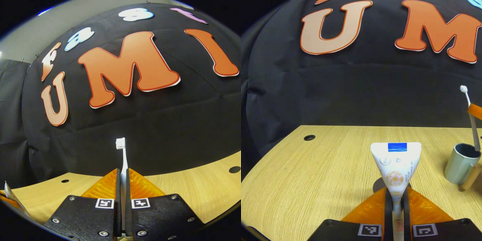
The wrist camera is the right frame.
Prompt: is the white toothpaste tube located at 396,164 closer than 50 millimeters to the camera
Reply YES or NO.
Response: NO

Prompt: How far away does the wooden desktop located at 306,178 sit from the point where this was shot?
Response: 311 millimeters

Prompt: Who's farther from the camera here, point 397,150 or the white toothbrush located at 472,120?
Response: the white toothbrush located at 472,120

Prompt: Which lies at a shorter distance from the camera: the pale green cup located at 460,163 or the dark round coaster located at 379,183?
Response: the pale green cup

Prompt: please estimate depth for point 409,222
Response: 62 millimeters

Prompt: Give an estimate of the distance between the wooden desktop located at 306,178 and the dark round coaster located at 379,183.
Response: 202 millimeters

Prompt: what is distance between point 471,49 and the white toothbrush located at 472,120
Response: 556 millimeters

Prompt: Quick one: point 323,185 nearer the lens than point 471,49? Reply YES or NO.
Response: YES

